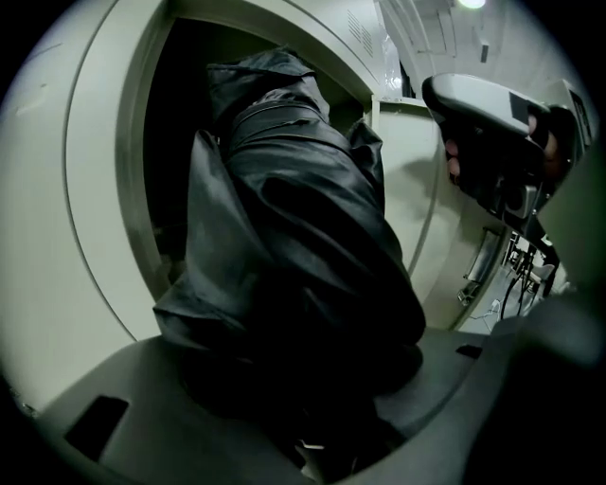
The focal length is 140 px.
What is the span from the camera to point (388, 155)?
174mm

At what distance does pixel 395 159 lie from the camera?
171mm

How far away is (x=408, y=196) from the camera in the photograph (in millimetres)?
180

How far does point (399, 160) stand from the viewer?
0.17m

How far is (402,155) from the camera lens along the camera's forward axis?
0.536 feet
